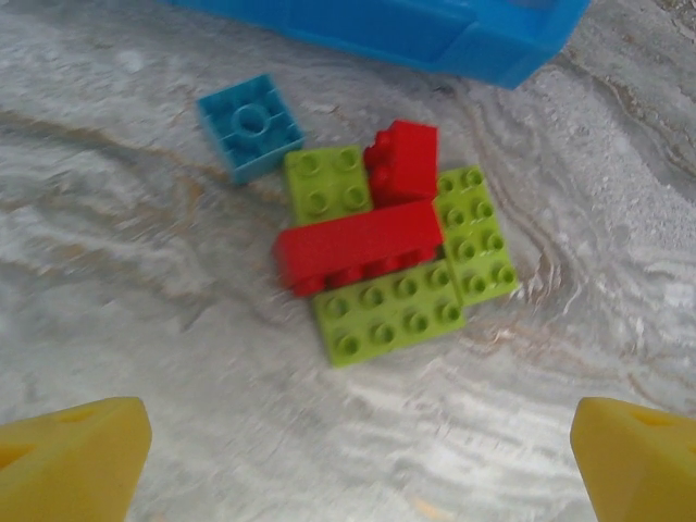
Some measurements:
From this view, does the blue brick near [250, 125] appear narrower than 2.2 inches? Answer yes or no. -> yes
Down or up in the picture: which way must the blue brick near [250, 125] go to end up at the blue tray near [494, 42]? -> up
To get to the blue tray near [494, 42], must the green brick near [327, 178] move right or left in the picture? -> right
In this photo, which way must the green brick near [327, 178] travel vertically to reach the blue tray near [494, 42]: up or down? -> up
